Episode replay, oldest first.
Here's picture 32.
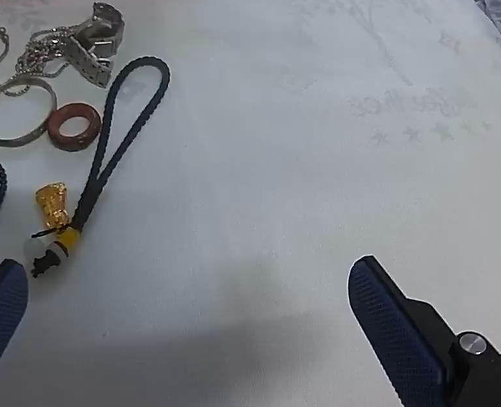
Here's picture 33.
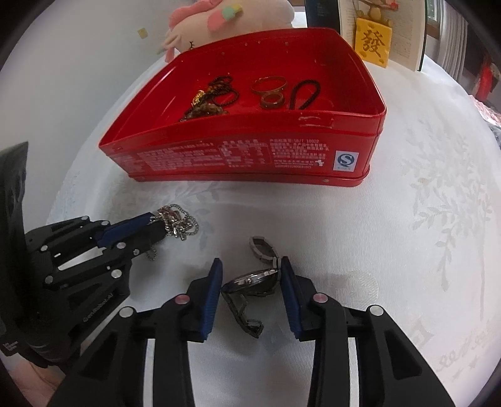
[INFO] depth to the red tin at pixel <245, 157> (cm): 12.8
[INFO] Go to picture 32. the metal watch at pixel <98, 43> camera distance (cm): 21.5
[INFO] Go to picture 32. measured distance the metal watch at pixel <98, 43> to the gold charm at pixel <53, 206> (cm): 10.8
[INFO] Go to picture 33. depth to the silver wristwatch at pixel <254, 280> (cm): 10.0
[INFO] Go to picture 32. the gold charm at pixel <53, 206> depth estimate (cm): 17.4
